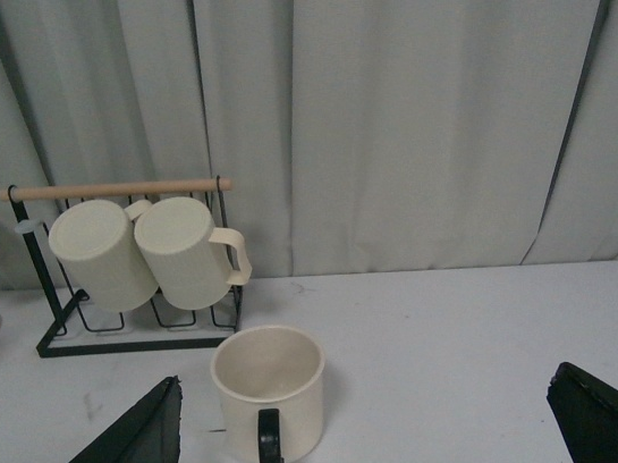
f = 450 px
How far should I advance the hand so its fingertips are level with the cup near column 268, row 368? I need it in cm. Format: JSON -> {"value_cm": 25.6}
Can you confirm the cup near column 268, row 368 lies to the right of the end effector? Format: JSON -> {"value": false}
